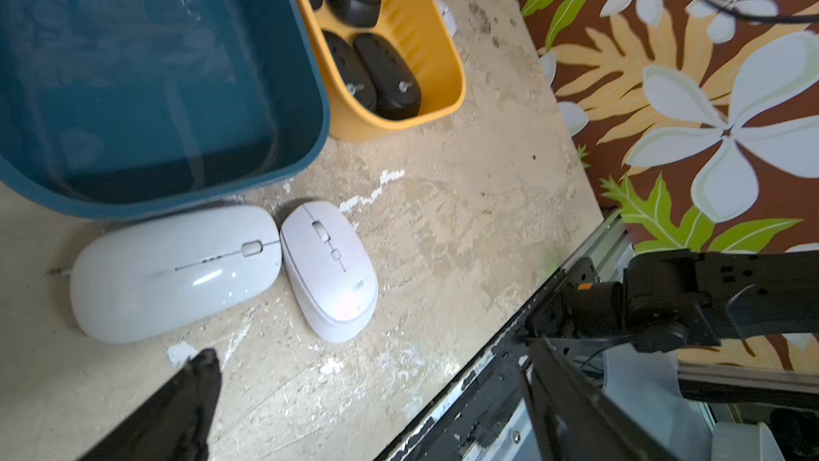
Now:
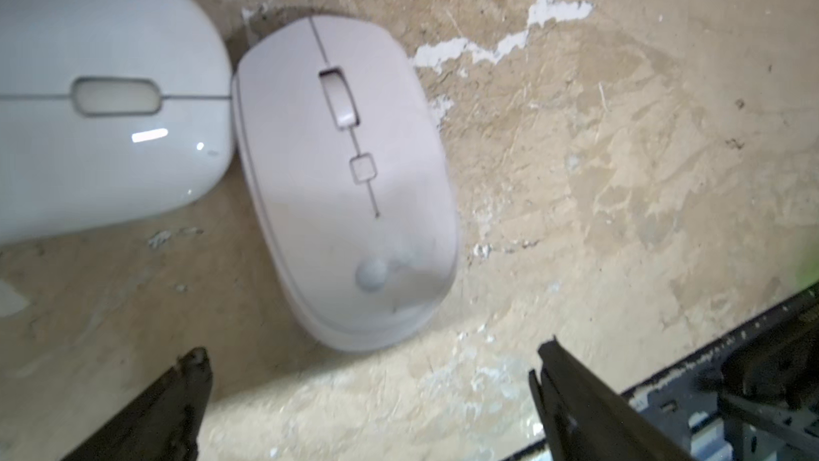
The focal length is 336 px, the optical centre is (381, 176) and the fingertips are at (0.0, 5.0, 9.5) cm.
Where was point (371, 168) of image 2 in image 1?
[338, 254]
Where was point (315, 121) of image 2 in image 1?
[314, 241]
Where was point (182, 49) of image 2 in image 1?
[264, 226]
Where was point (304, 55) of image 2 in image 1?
[304, 218]
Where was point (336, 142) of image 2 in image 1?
[324, 247]
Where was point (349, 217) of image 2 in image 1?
[334, 273]
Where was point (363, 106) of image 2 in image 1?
[329, 232]
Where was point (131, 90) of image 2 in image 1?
[255, 244]
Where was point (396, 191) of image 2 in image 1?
[349, 260]
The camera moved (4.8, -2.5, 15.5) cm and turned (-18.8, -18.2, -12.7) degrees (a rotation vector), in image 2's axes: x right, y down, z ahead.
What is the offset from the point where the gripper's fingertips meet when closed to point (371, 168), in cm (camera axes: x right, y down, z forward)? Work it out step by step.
Match in image 1: (338, 254)
Lens distortion: small
With the camera's turn undone = (338, 254) rotated by (18.8, 18.2, 12.7) degrees = (442, 143)
Shift in x = 442 - 371 = 71 px
Pixels from centre = 442 - 381 = 61 px
Depth = (focal length × move right - pixels from centre × move ahead) / shift = (336 × 4.8 - 61 × 15.5) / 71 = (1612.8 - 945.5) / 71 = 667.3 / 71 = 9.4 cm
Right of the camera = (x - centre x) × depth / focal length = (371 - 381) × 9.4 / 336 = -0.3 cm
Down from the camera = (y - centre y) × depth / focal length = (168 - 176) × 9.4 / 336 = -0.2 cm
From the fingertips = (right, down, depth) - fingertips = (-0.3, -0.2, 9.4) - (0.0, 5.0, 9.5) = (-0.3, -5.2, -0.1) cm
Would the fingertips close on that exact spot? no
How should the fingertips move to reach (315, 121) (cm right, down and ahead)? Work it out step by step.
Match in image 1: (314, 241)
Lens distortion: small
With the camera's turn undone = (314, 241) rotated by (18.8, 18.2, 12.7) degrees = (422, 125)
Shift in x = 422 - 315 = 107 px
Pixels from centre = 422 - 381 = 41 px
Depth = (focal length × move right - pixels from centre × move ahead) / shift = (336 × 4.8 - 41 × 15.5) / 107 = (1612.8 - 635.5) / 107 = 977.3 / 107 = 9.1 cm
Right of the camera = (x - centre x) × depth / focal length = (315 - 381) × 9.1 / 336 = -1.8 cm
Down from the camera = (y - centre y) × depth / focal length = (121 - 176) × 9.1 / 336 = -1.5 cm
From the fingertips = (right, down, depth) - fingertips = (-1.8, -1.5, 9.1) - (0.0, 5.0, 9.5) = (-1.8, -6.5, -0.4) cm
Would the fingertips close on that exact spot? no
